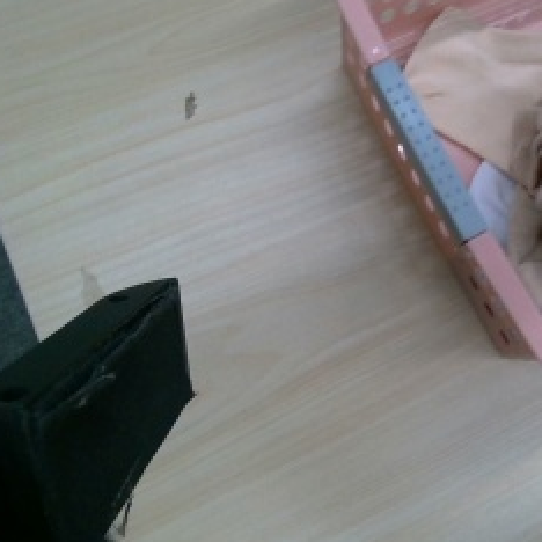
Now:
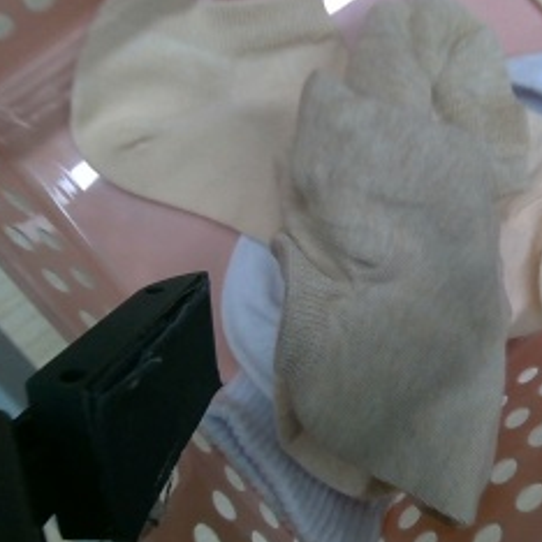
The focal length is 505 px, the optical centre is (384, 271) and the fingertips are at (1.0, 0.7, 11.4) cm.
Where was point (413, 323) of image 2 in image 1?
out of view
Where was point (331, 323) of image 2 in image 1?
out of view
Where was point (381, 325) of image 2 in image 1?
out of view
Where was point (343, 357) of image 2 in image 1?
out of view
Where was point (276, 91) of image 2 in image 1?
[518, 84]
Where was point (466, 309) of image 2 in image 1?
out of view
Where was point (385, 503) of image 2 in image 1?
out of view
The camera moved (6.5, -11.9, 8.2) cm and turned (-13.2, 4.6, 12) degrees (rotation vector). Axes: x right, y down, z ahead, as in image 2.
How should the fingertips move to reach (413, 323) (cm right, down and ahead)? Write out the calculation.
Same point in image 1: out of view, so can't triangulate
Estimated depth ≈ 12.8 cm
Right of the camera = (x - centre x) × depth / focal length = (413 - 384) × 12.8 / 505 = 0.7 cm
Down from the camera = (y - centre y) × depth / focal length = (323 - 271) × 12.8 / 505 = 1.3 cm
Offset = (right, down, depth) - fingertips = (0.7, 1.3, 12.8) - (1.0, 0.7, 11.4) = (-0.3, 0.6, 1.4) cm
Would the fingertips close on that exact spot? maybe
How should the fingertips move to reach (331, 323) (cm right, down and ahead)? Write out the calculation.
Same point in image 1: out of view, so can't triangulate
Estimated depth ≈ 12.6 cm
Right of the camera = (x - centre x) × depth / focal length = (331 - 384) × 12.6 / 505 = -1.3 cm
Down from the camera = (y - centre y) × depth / focal length = (323 - 271) × 12.6 / 505 = 1.3 cm
Offset = (right, down, depth) - fingertips = (-1.3, 1.3, 12.6) - (1.0, 0.7, 11.4) = (-2.3, 0.6, 1.2) cm
Would the fingertips close on that exact spot? maybe
